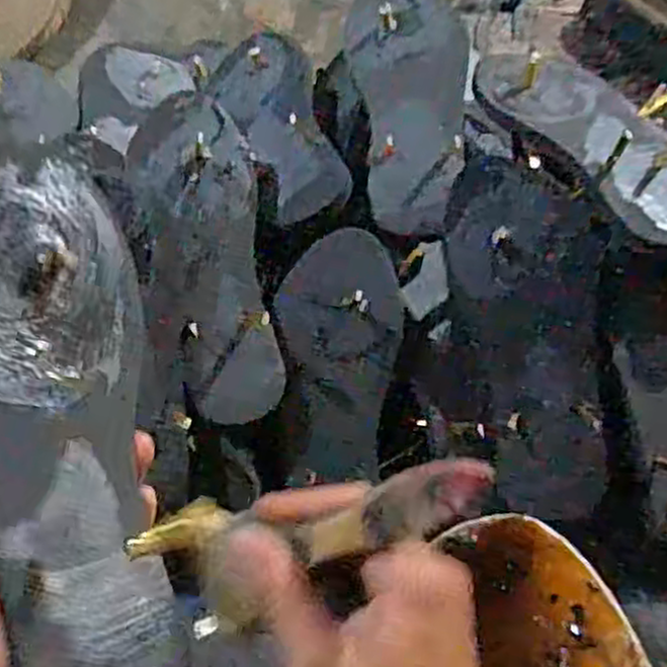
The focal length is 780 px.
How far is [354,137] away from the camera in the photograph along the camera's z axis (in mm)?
617

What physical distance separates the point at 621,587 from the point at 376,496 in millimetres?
346

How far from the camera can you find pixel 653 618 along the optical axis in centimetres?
57.0

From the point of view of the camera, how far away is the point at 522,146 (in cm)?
59.6

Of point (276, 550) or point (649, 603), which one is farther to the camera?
point (649, 603)

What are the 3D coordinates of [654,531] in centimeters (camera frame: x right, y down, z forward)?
(23.2, 14.6, 58.3)

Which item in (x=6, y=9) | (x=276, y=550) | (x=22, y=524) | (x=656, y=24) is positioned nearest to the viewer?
(x=22, y=524)

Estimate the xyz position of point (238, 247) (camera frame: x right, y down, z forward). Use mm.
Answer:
(-67, -59, 550)

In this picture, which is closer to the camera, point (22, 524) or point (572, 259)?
point (22, 524)

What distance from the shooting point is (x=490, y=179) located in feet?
1.93

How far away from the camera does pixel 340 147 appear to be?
610 millimetres

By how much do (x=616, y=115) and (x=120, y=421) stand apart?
0.46m

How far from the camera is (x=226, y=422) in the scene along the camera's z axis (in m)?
0.52

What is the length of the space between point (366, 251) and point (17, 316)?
312mm

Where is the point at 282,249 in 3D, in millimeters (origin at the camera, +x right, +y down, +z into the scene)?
(-37, -59, 565)

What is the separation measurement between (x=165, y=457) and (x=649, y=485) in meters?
0.35

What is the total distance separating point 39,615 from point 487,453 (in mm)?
353

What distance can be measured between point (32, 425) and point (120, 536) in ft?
0.19

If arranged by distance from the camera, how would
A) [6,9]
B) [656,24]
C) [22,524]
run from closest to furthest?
1. [22,524]
2. [6,9]
3. [656,24]

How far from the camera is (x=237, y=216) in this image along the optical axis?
0.56m

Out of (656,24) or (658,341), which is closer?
(658,341)

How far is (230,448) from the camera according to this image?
20.52 inches

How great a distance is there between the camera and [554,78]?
2.104 feet
